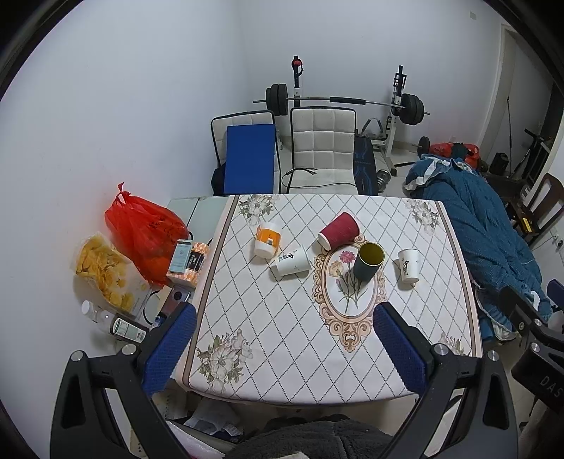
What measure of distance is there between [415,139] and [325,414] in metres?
2.918

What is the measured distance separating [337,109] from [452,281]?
110.6cm

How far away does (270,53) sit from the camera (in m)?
1.505

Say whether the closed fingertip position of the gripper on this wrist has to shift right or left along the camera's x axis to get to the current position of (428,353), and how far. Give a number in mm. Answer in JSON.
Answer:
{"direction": "right", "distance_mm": 61}

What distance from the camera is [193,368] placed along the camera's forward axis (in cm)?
48.1

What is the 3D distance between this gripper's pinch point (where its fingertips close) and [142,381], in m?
0.094

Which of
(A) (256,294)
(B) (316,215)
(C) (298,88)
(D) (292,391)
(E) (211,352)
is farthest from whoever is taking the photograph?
(C) (298,88)

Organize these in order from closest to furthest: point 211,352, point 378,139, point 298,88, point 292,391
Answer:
point 292,391, point 211,352, point 298,88, point 378,139

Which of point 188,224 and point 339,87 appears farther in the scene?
point 339,87

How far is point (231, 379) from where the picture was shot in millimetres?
464

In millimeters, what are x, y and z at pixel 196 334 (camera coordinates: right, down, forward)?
(-248, 271, 542)

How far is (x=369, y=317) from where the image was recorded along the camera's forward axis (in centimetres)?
53.3

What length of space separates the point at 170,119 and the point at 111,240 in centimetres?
60.5

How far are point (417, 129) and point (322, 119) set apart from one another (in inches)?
68.09

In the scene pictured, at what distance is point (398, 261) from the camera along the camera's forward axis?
626mm

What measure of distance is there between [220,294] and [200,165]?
0.857m

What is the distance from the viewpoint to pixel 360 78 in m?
1.642

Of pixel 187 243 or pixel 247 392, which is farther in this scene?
pixel 187 243

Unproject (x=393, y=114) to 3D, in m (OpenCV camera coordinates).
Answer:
(1.130, -1.282, 1.741)

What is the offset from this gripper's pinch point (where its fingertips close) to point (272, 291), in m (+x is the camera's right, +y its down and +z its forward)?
(-0.032, 0.114, 0.478)

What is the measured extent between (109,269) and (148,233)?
0.576 ft

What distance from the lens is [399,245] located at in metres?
0.659

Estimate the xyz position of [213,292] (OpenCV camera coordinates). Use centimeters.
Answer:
(-21.3, 16.0, 61.9)

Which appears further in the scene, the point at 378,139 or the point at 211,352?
the point at 378,139

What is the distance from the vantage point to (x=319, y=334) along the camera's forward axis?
0.523m

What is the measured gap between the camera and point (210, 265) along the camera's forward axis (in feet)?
2.213

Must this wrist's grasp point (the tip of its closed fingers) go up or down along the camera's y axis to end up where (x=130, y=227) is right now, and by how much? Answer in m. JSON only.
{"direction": "up", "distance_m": 0.070}
